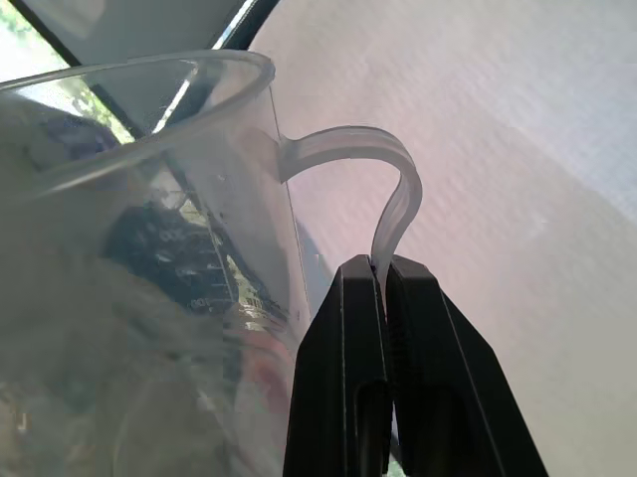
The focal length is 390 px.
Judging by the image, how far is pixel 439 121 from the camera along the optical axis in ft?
0.774

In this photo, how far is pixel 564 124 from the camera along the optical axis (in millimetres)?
202

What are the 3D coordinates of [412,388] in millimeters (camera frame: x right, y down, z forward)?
(16, 24, 62)

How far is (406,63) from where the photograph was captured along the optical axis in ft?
0.803

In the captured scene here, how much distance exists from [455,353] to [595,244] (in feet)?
0.604

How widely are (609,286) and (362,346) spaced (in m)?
0.197

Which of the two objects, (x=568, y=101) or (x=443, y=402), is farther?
(x=568, y=101)

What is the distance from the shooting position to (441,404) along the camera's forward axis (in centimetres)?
6.0

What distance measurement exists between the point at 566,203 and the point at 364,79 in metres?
0.144

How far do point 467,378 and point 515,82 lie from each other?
20.6cm

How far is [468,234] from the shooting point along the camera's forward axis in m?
0.232

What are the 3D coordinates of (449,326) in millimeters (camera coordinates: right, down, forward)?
(24, 15, 68)

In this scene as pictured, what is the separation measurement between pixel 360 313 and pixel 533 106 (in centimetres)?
19.7

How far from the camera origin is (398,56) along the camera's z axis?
0.247m

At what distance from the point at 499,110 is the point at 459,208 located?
0.059 metres

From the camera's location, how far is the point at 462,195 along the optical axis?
232 mm

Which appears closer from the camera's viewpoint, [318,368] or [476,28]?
[318,368]

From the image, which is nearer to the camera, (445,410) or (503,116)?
(445,410)

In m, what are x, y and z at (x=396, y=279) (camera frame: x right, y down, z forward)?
(0.017, 0.008, 0.079)

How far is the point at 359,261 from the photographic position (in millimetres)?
88

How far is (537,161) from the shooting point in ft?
0.690
